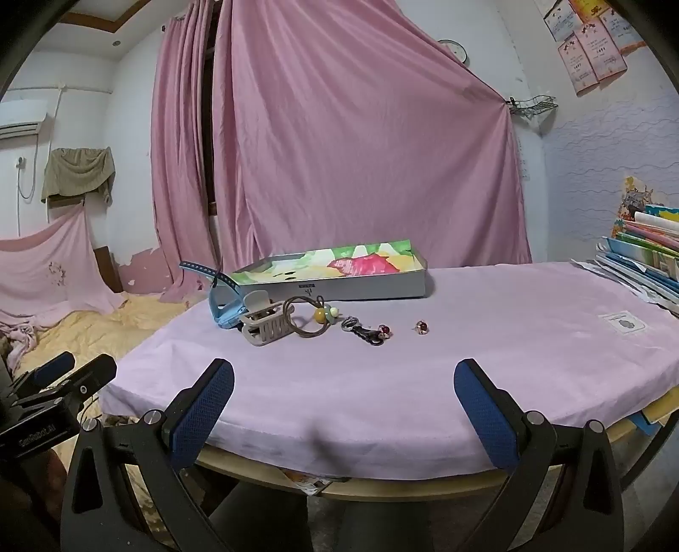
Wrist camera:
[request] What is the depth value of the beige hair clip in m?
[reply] 0.265
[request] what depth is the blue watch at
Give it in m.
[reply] 0.329
